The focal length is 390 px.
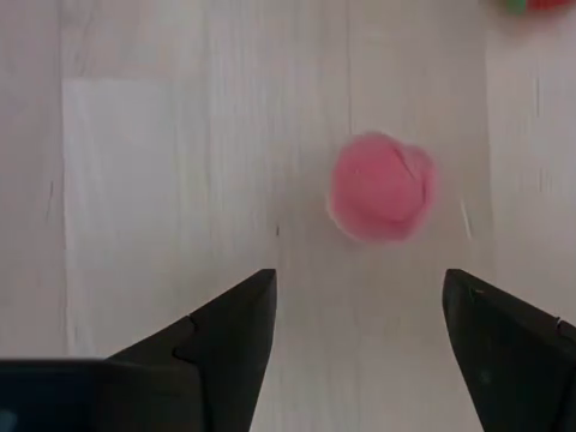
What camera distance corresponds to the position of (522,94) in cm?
12.4

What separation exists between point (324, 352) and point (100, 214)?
0.281ft

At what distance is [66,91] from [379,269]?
11.8 centimetres

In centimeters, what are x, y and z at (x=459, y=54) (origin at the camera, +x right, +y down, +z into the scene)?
(5.8, -5.5, 12.6)

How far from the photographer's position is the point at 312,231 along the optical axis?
0.418ft

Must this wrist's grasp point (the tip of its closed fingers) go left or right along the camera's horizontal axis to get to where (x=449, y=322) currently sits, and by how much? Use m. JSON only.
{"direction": "right", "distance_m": 0.021}

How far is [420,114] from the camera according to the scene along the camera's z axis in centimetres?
12.6

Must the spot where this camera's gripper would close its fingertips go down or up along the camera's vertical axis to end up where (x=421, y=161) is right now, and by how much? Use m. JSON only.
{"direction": "up", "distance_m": 0.035}

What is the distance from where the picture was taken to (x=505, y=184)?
12.4 cm

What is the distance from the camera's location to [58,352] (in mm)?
131

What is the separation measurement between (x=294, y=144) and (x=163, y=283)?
0.06 meters

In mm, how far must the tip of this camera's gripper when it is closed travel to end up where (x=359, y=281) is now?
19

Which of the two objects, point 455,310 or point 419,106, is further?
point 419,106

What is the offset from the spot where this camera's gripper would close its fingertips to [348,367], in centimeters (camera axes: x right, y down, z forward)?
(-0.1, 3.0, 1.8)

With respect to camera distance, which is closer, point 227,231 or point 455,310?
point 455,310

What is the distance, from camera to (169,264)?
5.12 inches

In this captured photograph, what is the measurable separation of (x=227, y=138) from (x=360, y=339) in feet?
0.26

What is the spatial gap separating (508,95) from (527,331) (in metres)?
0.09

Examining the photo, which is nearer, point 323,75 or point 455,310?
point 455,310

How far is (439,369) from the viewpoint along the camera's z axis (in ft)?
0.41

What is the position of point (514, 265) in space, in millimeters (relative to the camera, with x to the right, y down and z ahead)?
(76, 17, 123)

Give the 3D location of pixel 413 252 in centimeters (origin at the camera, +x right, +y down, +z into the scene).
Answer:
(4.2, 1.2, 12.5)

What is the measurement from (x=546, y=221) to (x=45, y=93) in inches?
6.75

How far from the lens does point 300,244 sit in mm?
128

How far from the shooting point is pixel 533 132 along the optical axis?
124mm
